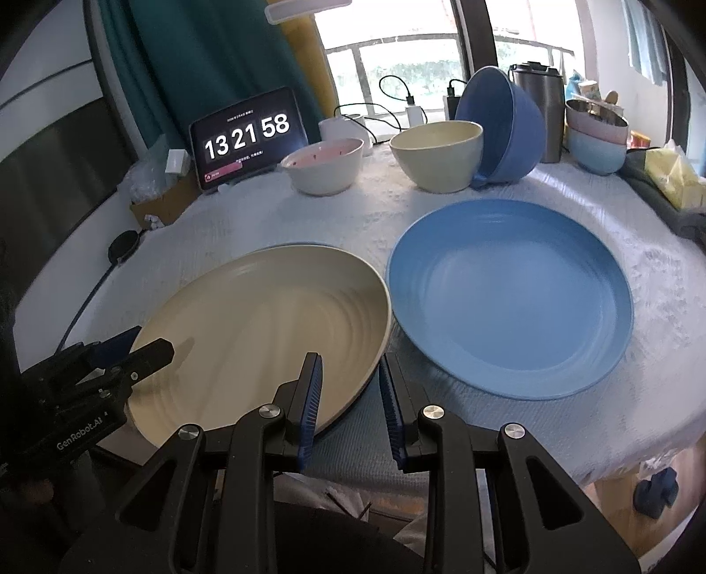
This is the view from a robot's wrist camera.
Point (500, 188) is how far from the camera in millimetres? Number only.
283
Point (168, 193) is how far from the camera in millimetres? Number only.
422
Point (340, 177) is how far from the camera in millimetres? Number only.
329
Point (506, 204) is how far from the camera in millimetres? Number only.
217
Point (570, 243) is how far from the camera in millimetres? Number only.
178
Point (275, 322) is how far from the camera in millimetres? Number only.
199
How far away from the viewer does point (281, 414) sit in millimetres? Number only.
75
